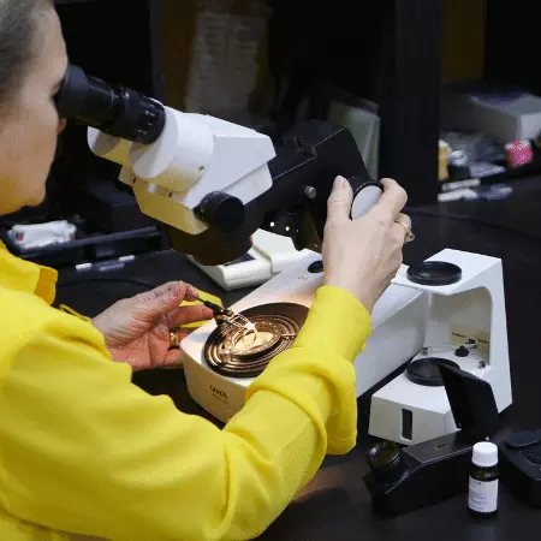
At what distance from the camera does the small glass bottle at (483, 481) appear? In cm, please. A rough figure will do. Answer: 133 cm
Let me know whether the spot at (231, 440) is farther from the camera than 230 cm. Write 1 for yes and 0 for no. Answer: 0
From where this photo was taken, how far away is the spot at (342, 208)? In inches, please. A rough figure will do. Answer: 56 in
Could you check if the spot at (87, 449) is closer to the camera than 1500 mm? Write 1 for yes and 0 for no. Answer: 1
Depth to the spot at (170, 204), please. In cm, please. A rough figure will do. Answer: 137 cm
